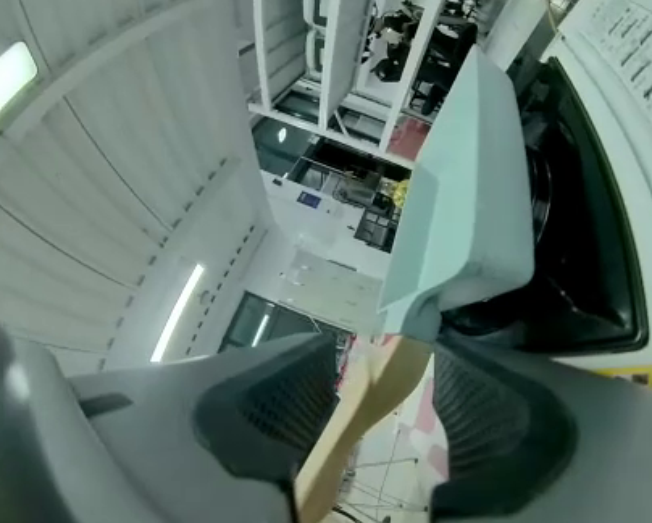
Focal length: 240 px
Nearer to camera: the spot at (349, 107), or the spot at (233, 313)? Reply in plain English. Should be the spot at (233, 313).
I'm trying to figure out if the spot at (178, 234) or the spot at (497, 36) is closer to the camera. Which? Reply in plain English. The closer one is the spot at (497, 36).
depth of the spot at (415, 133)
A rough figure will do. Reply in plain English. The spot at (415, 133) sits about 2.7 meters away.
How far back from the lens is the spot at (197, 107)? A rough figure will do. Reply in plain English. Approximately 2.1 meters.
